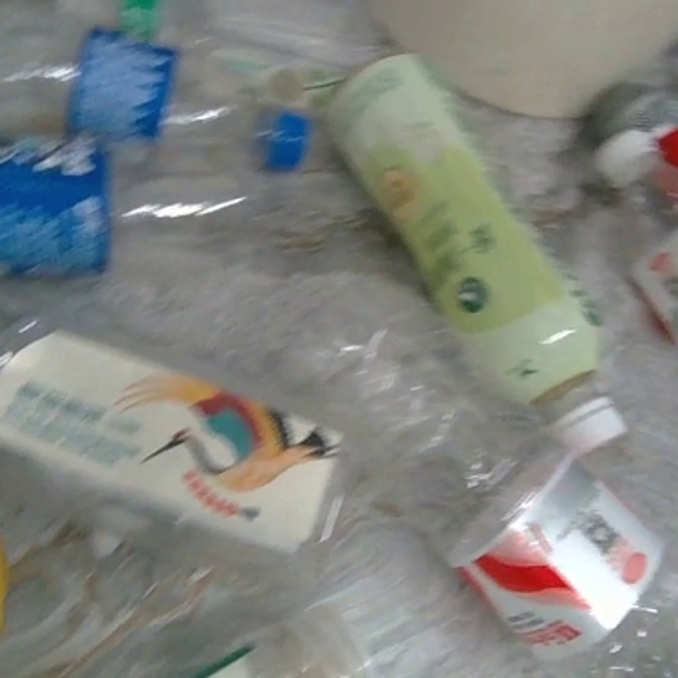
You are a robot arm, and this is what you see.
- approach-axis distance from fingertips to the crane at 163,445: 11.9cm
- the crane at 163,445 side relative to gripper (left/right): left
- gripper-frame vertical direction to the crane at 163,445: down
